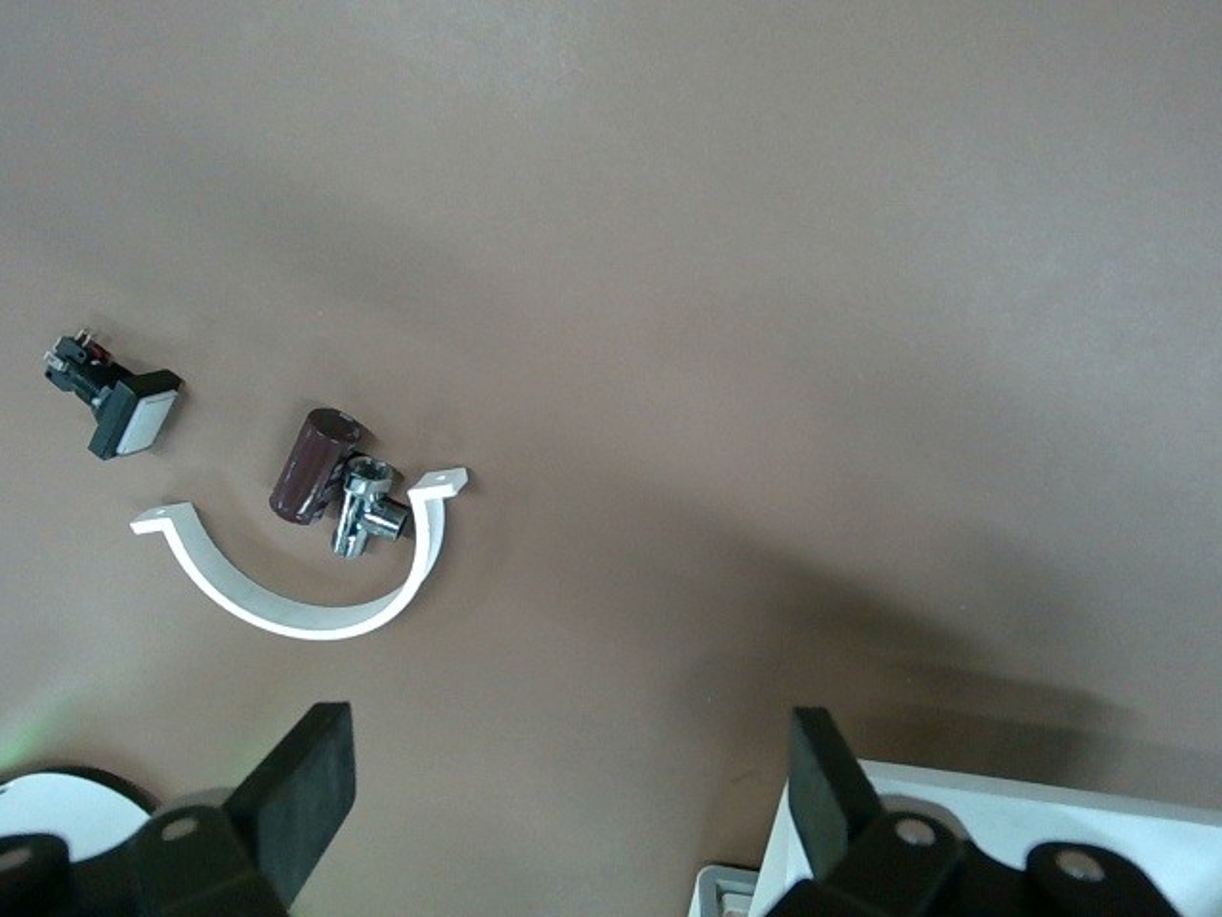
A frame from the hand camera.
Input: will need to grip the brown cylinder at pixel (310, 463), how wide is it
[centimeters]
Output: Approx. 2.8 centimeters
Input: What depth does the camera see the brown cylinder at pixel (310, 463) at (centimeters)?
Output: Approx. 39.3 centimeters
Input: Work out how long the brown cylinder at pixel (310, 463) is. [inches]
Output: Approx. 2.6 inches
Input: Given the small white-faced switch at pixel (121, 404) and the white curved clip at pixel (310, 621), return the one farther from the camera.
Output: The white curved clip
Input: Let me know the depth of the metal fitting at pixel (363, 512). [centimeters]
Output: Approx. 41.0 centimeters
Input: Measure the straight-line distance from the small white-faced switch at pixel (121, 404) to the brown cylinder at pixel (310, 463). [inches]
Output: Approx. 4.0 inches
